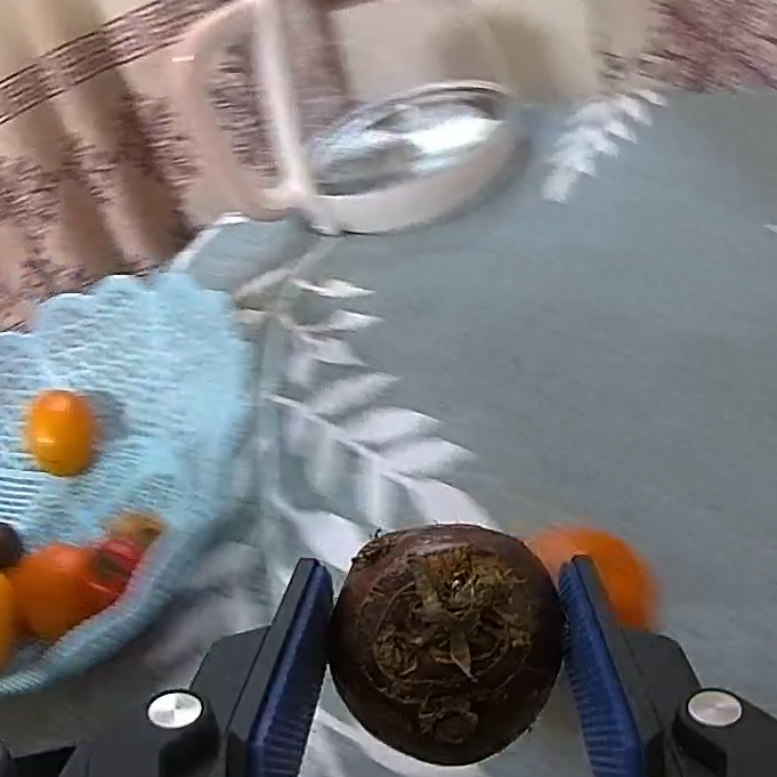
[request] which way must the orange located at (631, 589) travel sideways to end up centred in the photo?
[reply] left
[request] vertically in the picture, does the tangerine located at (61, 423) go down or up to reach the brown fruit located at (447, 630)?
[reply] down
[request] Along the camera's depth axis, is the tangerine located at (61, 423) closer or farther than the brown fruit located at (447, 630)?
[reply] farther
